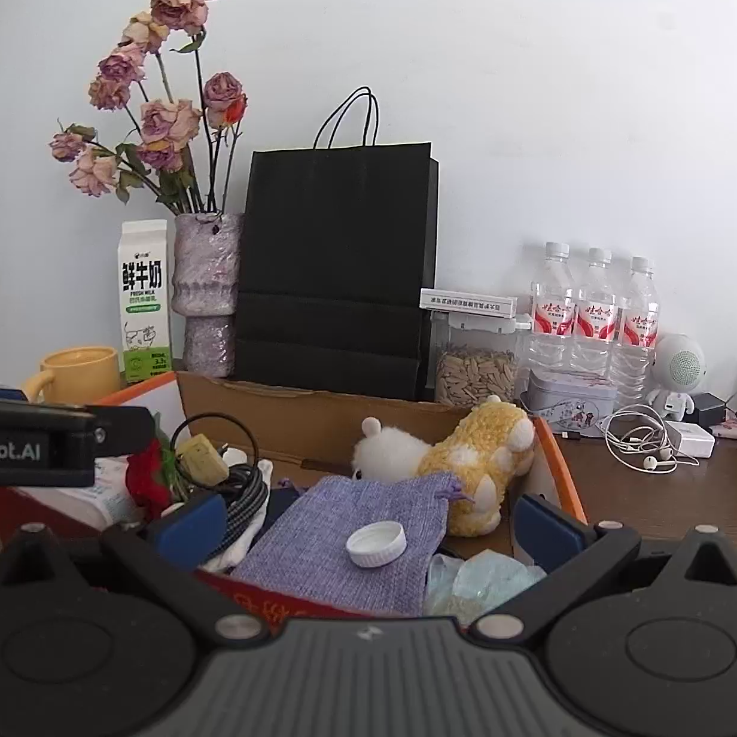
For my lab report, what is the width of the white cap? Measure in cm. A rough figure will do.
3 centimeters
